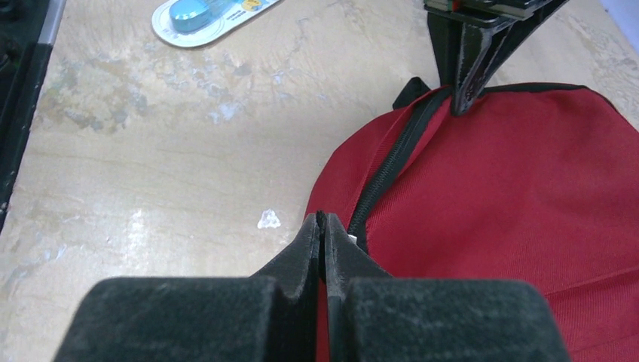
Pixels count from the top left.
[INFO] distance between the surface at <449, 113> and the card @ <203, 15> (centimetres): 25.3
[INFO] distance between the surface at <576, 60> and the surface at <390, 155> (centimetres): 38.0
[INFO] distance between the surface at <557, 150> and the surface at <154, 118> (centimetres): 33.6
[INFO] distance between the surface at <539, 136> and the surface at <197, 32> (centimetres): 32.8
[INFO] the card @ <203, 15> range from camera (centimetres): 32.0
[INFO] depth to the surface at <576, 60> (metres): 0.420
